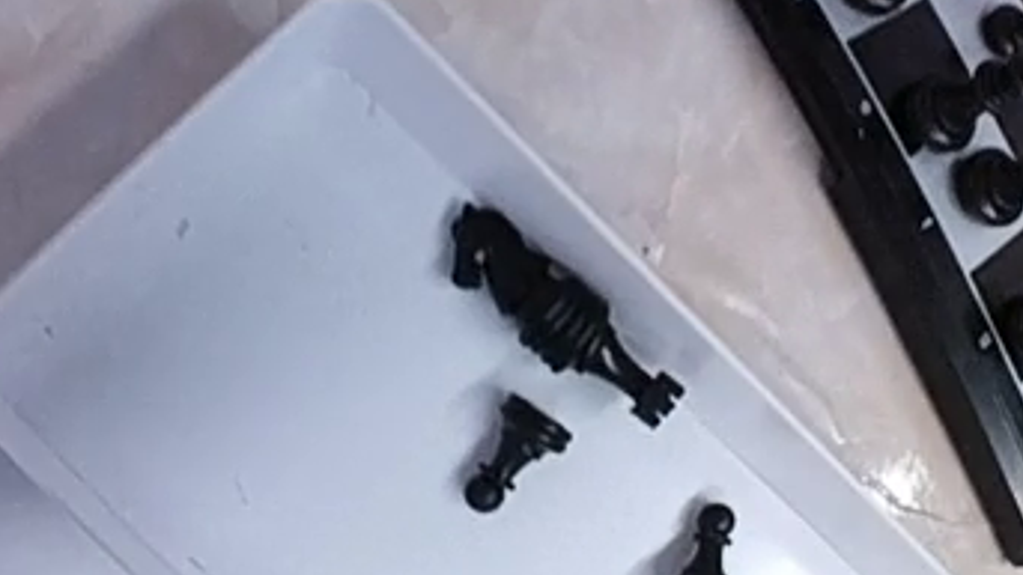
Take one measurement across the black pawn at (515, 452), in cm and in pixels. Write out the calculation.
Real span ≈ 2.4 cm
Endpoints: (477, 511), (543, 412)
Span in pixels = √((543 - 477)² + (511 - 412)²) = 119 px
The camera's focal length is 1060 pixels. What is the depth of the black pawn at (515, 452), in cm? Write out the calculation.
Distance from the camera = focal length · real span / span in pixels = 1060 · 2.4 / 119 = 21.4 cm
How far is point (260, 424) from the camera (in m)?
0.201
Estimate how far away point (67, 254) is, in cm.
19.9
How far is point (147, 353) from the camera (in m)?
0.199
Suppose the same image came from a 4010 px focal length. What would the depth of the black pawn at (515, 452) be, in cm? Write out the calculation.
Distance from the camera = focal length · real span / span in pixels = 4010 · 2.4 / 119 = 80.9 cm
